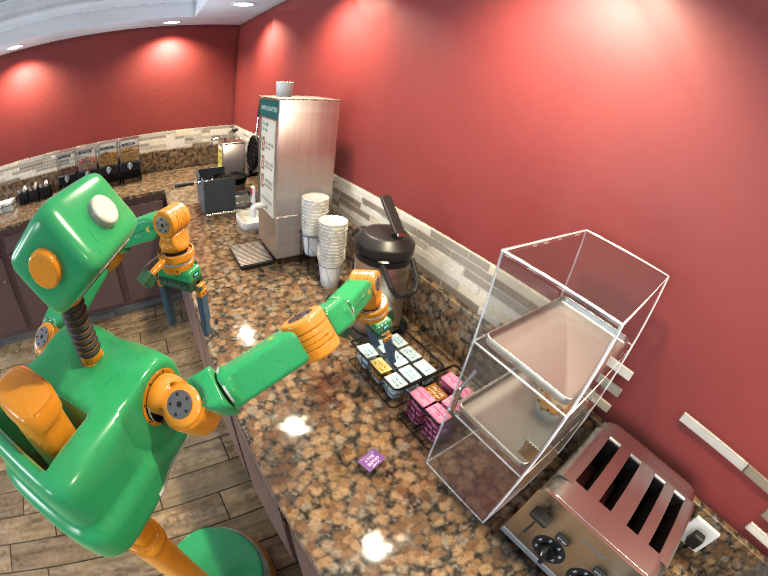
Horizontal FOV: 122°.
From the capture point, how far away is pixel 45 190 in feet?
5.667

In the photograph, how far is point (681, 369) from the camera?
1.672 feet

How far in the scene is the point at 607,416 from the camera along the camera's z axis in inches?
26.02

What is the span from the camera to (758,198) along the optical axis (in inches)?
13.42

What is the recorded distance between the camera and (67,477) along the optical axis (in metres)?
0.271

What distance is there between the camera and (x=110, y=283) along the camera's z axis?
2.069 meters

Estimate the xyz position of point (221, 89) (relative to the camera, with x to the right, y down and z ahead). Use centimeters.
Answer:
(-128.5, -156.9, 236.3)

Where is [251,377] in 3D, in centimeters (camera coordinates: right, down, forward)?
(-18.6, 12.6, 47.5)

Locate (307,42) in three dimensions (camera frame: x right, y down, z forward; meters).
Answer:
(-0.350, -1.123, 1.366)

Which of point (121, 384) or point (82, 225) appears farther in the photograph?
point (121, 384)

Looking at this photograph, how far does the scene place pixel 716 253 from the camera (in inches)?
16.80

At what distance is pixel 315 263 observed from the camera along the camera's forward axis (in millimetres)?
1409

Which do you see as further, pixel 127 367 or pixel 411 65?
pixel 411 65

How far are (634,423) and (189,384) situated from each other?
0.839m

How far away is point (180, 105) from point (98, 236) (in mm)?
2656

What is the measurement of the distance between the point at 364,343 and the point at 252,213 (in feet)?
2.206

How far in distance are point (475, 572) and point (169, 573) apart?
2.327 feet

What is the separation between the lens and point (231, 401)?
458mm

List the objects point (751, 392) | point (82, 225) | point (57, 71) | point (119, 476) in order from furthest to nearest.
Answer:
point (57, 71) → point (751, 392) → point (119, 476) → point (82, 225)

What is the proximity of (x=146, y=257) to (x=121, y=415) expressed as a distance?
89.09 inches

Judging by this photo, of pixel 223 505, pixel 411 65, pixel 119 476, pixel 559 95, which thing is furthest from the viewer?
pixel 223 505

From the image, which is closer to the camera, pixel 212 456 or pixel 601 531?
pixel 601 531

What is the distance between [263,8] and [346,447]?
231.5 cm
